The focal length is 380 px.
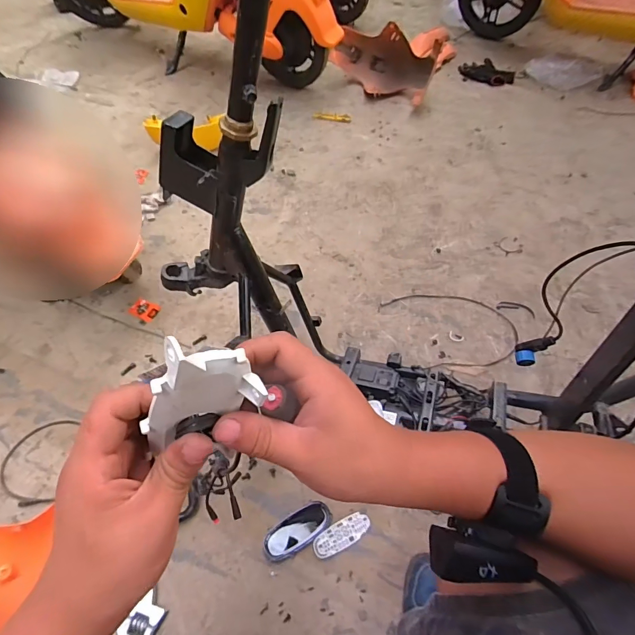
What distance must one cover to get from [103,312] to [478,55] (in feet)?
6.678

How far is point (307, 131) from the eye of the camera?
146.1 cm

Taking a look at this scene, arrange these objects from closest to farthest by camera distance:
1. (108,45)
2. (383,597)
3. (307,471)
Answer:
(307,471)
(383,597)
(108,45)

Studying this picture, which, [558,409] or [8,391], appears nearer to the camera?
[558,409]

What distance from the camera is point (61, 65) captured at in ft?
5.822

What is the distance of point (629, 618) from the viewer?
0.288 metres

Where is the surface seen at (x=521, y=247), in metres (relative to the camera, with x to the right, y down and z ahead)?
(0.614, -0.209, 1.170)

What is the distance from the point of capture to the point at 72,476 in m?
0.199

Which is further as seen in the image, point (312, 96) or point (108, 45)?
point (108, 45)

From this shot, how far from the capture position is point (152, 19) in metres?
1.737

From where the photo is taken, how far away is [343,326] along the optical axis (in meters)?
0.964

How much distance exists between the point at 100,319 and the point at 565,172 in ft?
5.290

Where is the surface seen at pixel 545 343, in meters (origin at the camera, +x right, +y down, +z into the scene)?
(0.420, 0.048, 0.719)

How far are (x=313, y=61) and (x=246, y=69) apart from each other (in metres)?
1.360

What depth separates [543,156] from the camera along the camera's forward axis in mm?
1464

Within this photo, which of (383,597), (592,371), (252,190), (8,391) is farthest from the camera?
(252,190)

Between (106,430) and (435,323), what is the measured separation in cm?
89.3

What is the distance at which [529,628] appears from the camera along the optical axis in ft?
0.949

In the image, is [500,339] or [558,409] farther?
[500,339]

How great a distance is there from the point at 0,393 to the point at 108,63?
1.673 metres

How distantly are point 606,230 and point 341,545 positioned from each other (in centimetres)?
128.2

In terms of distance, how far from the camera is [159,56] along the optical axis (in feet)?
6.022

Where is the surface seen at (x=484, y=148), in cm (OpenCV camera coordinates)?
(62.0, -63.0, 144.5)
